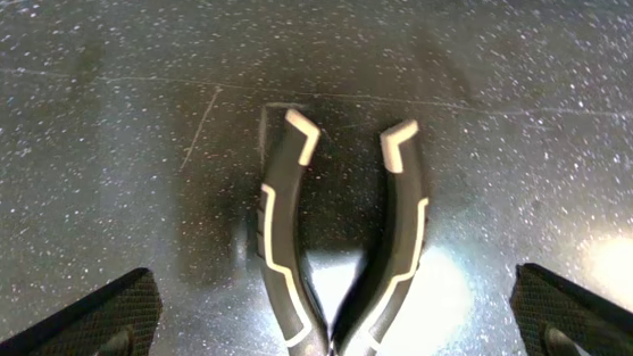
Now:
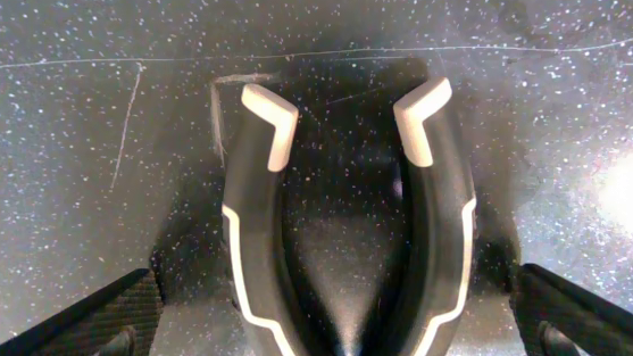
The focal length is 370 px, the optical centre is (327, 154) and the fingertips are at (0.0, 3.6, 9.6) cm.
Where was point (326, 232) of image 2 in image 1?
[326, 217]
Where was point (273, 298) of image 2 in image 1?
[289, 252]
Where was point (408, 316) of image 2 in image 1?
[378, 275]
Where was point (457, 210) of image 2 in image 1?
[415, 203]
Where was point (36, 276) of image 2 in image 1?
[113, 227]
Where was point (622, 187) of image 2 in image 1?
[526, 206]
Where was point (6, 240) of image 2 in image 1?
[97, 197]
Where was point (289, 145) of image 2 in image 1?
[313, 150]
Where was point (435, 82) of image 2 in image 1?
[408, 122]
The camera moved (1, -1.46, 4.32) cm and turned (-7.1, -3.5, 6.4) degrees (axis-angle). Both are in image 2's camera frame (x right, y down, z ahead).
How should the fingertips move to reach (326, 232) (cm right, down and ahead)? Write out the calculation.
Same point in image 1: (326, 217)
Lens distortion: small
Corrected for the turn = (326, 217) rotated by (7.1, 3.5, -6.4) degrees = (353, 169)
Shift in y = 169 - 232 = -63 px
Pixels from centre = 169 - 154 = 15 px
Depth = (focal length * move down - pixels from centre * move ahead) / shift = (370 * (-1.46) - 15 * 4.32) / (-63) = (-540.2 - 64.8) / (-63) = -605 / (-63) = 9.6 cm
Right of the camera = (x - centre x) * depth / focal length = (326 - 327) * 9.6 / 370 = 0.0 cm
Down from the camera = (y - centre y) * depth / focal length = (232 - 154) * 9.6 / 370 = 2.0 cm
From the fingertips = (right, down, depth) - fingertips = (0.0, 2.0, 9.6) - (0.0, 3.6, 9.6) = (0.0, -1.6, 0.0) cm
Between the fingers? maybe
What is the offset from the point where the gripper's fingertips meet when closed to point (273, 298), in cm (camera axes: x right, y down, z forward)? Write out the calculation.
Same point in image 1: (289, 252)
Lens distortion: small
Corrected for the turn = (289, 252) rotated by (7.1, 3.5, -6.4) degrees = (321, 206)
Shift in y = 206 - 298 = -92 px
Pixels from centre = 206 - 154 = 52 px
Depth = (focal length * move down - pixels from centre * move ahead) / shift = (370 * (-1.46) - 52 * 4.32) / (-92) = (-540.2 - 224.64) / (-92) = -764.84 / (-92) = 8.3 cm
Right of the camera = (x - centre x) * depth / focal length = (273 - 327) * 8.3 / 370 = -1.2 cm
Down from the camera = (y - centre y) * depth / focal length = (298 - 154) * 8.3 / 370 = 3.2 cm
From the fingertips = (right, down, depth) - fingertips = (-1.2, 3.2, 8.3) - (0.0, 3.6, 9.6) = (-1.2, -0.4, -1.3) cm
Between the fingers? yes
